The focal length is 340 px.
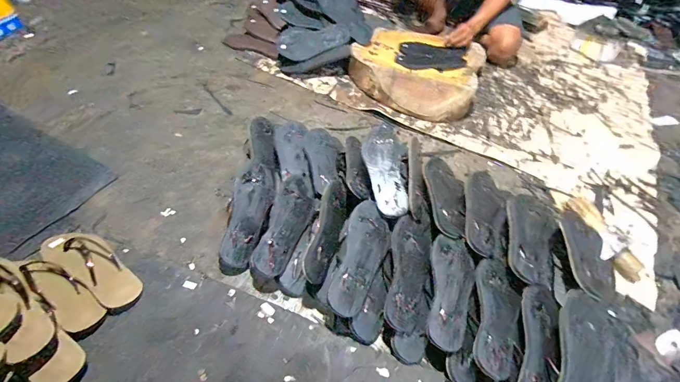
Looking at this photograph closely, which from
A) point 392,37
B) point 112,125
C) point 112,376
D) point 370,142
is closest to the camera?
point 112,376

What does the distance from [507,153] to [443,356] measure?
0.67 m

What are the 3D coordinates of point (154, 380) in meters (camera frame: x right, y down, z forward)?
(-0.320, 0.328, 0.590)

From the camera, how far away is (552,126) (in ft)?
3.77

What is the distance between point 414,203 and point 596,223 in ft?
1.48

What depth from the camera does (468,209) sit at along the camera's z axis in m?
0.78

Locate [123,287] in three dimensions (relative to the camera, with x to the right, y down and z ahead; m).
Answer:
(-0.417, 0.185, 0.657)

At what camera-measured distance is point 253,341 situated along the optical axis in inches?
25.54

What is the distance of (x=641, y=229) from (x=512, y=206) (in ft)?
1.27

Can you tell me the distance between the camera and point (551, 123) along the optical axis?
3.795 ft

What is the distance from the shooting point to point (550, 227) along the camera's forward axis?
767 millimetres

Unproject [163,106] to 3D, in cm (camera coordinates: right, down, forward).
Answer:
(-55.7, -26.7, 107.5)

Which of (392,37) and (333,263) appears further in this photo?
(392,37)

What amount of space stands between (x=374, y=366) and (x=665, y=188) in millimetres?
991

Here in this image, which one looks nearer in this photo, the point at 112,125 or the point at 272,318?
the point at 272,318

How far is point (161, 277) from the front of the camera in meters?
0.69

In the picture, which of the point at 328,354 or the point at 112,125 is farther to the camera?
the point at 112,125

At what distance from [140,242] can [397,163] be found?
61.9 cm

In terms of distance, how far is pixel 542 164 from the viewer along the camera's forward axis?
3.340 feet

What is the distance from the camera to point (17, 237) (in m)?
0.69

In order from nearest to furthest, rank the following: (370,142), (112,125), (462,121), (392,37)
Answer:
(370,142) < (112,125) < (462,121) < (392,37)

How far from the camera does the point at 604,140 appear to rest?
110.8 cm

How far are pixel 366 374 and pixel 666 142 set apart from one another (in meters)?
1.25
